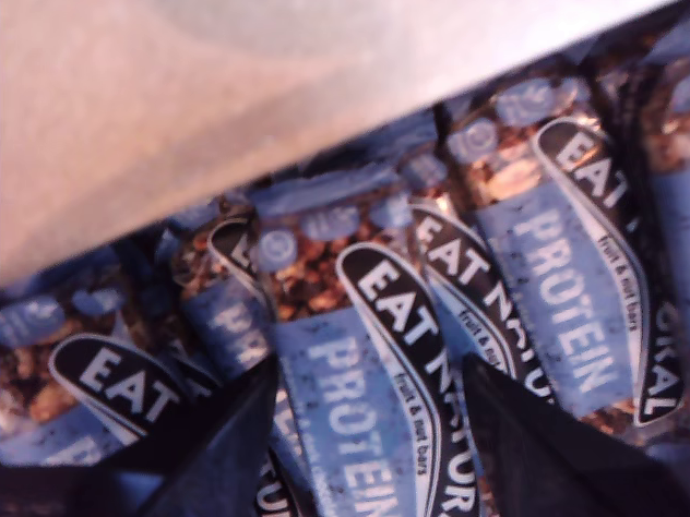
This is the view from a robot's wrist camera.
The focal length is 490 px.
distance the snackbar at (358,398) to the surface at (411,469)	2.6 cm
the surface at (459,195) to the surface at (167,461) dist	8.8 cm
the snackbar at (358,398) vs the surface at (609,477) farther	the snackbar at (358,398)
